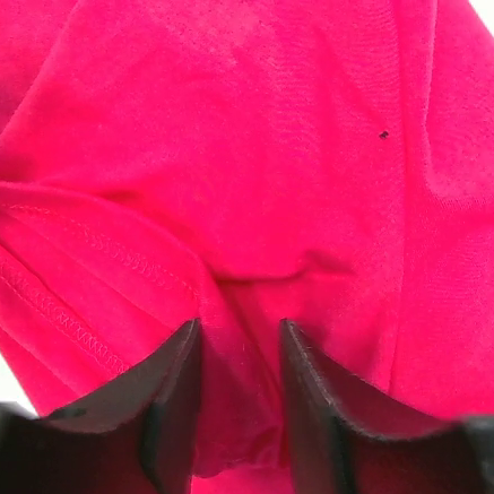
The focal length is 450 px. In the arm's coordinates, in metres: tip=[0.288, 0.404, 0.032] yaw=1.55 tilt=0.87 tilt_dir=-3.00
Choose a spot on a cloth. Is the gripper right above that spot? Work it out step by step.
Cloth: at (345, 169)
Going straight down, the gripper lands at: (238, 331)
Error right in the picture ≈ 0.034 m
Error up in the picture ≈ 0.051 m
Picture right, in the arm's axes = (cos(yaw), sin(yaw)) = (cos(1.55), sin(1.55)) = (0.021, 1.000)
Picture up, in the arm's axes = (-sin(yaw), cos(yaw)) = (-1.000, 0.021)
Move = error right * picture right + error up * picture up = 0.034 * (0.021, 1.000) + 0.051 * (-1.000, 0.021) = (-0.050, 0.035) m
Target = tip + move = (0.288, 0.404) + (-0.050, 0.035) = (0.238, 0.439) m
Distance to move = sqrt((-0.050)^2 + 0.035^2) = 0.061 m
Lined up (within 0.02 m)? 0.061 >= 0.02, so no
